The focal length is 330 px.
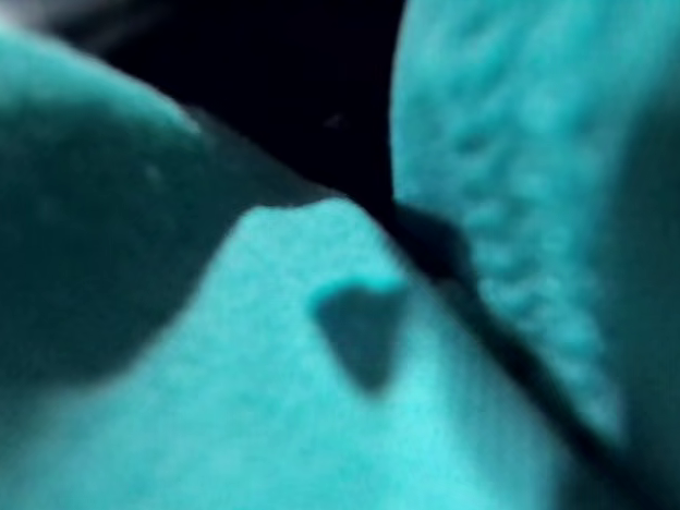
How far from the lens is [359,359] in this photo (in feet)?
0.243

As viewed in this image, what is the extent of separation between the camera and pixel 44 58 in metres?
0.038

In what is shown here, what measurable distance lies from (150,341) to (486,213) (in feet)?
0.258

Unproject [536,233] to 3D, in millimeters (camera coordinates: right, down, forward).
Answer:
(37, -4, 63)

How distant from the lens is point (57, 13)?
113mm

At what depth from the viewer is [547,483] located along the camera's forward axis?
6.1 centimetres

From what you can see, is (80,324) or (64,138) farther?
(80,324)

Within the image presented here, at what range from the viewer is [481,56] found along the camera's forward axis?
6.2 centimetres

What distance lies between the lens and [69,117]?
36 millimetres

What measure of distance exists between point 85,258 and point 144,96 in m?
0.035

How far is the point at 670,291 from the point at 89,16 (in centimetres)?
17.9

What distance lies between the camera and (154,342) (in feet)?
0.233

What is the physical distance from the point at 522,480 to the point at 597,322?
0.107 feet

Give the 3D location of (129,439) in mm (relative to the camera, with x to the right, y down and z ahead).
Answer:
(-35, 31, 52)

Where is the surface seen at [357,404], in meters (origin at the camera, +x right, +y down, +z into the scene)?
(0.004, 0.032, 0.069)

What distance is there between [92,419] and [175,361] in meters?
0.017

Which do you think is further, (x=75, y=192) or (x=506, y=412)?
(x=506, y=412)

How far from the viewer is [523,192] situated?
6.5 centimetres

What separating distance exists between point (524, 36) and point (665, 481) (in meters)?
0.085

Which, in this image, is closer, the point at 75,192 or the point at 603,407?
the point at 75,192

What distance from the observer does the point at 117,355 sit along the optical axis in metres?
0.067
